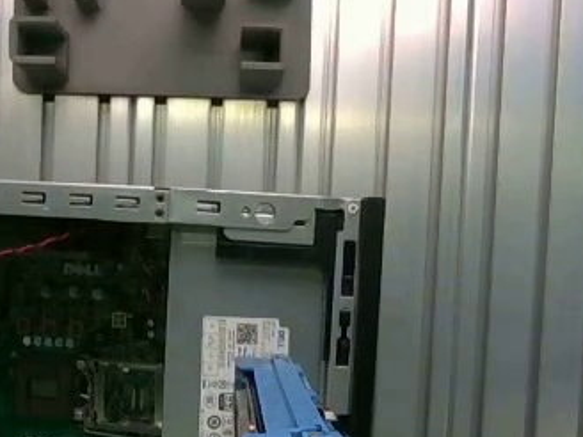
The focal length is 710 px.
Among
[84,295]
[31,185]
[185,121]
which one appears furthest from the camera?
[185,121]

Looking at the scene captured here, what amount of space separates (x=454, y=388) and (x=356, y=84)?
22.9cm

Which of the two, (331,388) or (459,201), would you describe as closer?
(331,388)

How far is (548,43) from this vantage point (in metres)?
0.529

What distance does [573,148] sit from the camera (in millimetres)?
526

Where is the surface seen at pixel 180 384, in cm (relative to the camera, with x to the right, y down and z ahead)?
(-5.5, 8.2, 33.7)

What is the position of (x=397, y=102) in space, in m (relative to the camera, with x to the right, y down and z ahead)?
(0.074, -0.082, 0.516)

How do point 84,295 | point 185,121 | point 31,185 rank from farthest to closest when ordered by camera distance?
point 185,121, point 84,295, point 31,185

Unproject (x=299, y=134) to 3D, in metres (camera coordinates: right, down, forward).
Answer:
(0.005, -0.059, 0.510)

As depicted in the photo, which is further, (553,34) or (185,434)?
(553,34)

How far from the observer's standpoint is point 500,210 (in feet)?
1.700

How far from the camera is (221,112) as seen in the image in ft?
1.666

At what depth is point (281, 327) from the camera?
0.342 meters

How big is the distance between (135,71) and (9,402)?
24.6 centimetres

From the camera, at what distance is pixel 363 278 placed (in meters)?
0.335

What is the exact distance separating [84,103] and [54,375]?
0.191m

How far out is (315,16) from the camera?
0.515m

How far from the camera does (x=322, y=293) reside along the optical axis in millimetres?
344

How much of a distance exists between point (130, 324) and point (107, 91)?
0.534ft

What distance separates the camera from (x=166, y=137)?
49.9 cm

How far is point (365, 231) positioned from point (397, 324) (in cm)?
19.0

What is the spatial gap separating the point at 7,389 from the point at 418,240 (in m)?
0.307

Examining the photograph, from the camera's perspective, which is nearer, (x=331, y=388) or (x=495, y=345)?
(x=331, y=388)
